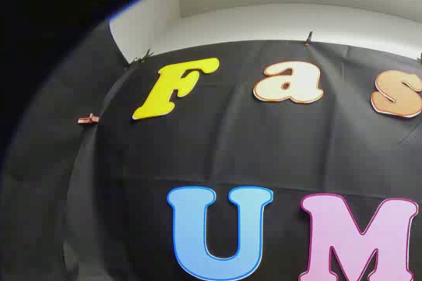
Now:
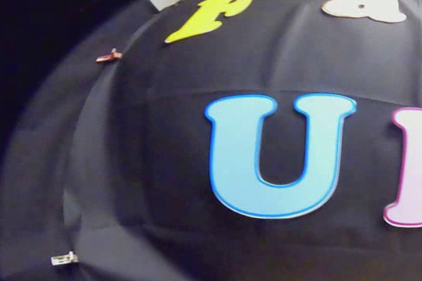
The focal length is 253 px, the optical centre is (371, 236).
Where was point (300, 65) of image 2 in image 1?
[232, 158]
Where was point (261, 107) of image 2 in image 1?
[205, 198]
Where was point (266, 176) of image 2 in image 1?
[212, 251]
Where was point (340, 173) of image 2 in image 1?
[264, 250]
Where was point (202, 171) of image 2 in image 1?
[168, 244]
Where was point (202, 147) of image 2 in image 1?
[166, 226]
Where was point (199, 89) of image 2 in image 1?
[161, 176]
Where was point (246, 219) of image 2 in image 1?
[201, 280]
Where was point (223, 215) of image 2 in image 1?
[185, 276]
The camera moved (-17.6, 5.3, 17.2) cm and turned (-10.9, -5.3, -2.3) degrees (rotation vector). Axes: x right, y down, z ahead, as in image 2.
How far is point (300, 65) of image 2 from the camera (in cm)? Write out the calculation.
In image 1: (232, 158)
Lens distortion: too large to triangulate
Estimated depth ≈ 43.8 cm
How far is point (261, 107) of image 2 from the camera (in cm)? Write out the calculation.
In image 1: (205, 198)
Lens distortion: too large to triangulate
Estimated depth ≈ 44.7 cm
